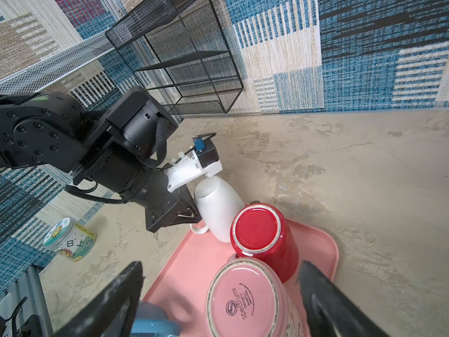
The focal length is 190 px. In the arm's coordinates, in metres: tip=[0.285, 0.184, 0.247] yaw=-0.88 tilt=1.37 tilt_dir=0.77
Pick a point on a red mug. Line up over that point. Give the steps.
Red mug: at (258, 230)
Spot straight below the gripper: (273, 331)
Gap right in the image ≈ -0.003 m
Gap up in the image ≈ 0.110 m
Image right, in the arm's axes = (cos(yaw), sin(yaw)) = (cos(-0.88), sin(-0.88)) = (0.637, -0.771)
Image up, in the arm's axes = (-sin(yaw), cos(yaw)) = (0.771, 0.637)
Move = gap right * image right + gap up * image up = -0.003 * (0.637, -0.771) + 0.110 * (0.771, 0.637) = (0.083, 0.072) m
New position = tip + move = (0.285, 0.184) + (0.083, 0.072) = (0.368, 0.256) m
Distance to move = sqrt(0.083^2 + 0.072^2) = 0.110 m
Lined up before the move (within 0.02 m)? 0.110 >= 0.02, so no
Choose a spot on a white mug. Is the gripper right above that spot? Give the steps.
White mug: at (217, 207)
Spot straight below the gripper: (273, 331)
Gap right in the image ≈ -0.063 m
Gap up in the image ≈ 0.165 m
Image right, in the arm's axes = (cos(yaw), sin(yaw)) = (cos(-0.88), sin(-0.88)) = (0.637, -0.771)
Image up, in the arm's axes = (-sin(yaw), cos(yaw)) = (0.771, 0.637)
Move = gap right * image right + gap up * image up = -0.063 * (0.637, -0.771) + 0.165 * (0.771, 0.637) = (0.087, 0.154) m
New position = tip + move = (0.285, 0.184) + (0.087, 0.154) = (0.372, 0.338) m
Distance to move = sqrt(0.087^2 + 0.154^2) = 0.177 m
Lined up (within 0.02 m)? 0.177 >= 0.02, so no
